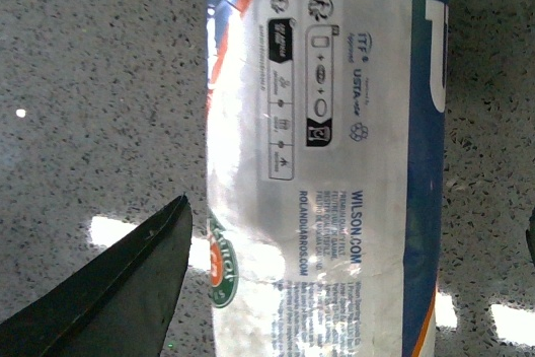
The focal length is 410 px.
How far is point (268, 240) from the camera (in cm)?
10.3
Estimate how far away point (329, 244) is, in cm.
10.0
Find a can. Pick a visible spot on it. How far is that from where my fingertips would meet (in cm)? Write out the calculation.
Where the fingertips would meet: at (350, 209), depth ≈ 10.0 cm
Can: at (328, 11), depth ≈ 9.3 cm
Forward = object depth - fingertip depth = 9.3 - 10.0 = -0.7 cm
Right of the fingertips ≈ -0.6 cm
Down from the fingertips ≈ -4.7 cm
Total distance = sqrt(forward^2 + right^2 + down^2) = sqrt((-0.7)^2 + (-0.6)^2 + (-4.7)^2) = 4.8 cm
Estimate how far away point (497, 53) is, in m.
0.15
